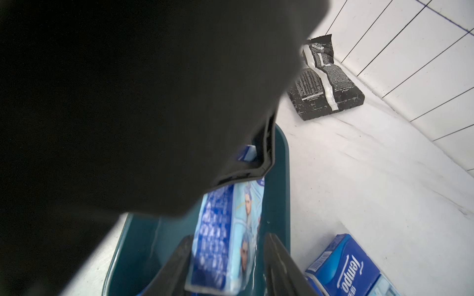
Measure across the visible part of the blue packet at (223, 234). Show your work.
Actual size ≈ 3.3 cm
Endpoints: (195, 229), (256, 240)
Size in pixels = √((256 - 195)² + (240 - 229)²) = 62 px
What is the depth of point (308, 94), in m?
0.332
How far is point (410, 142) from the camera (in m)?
0.331
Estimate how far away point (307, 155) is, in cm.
29.0
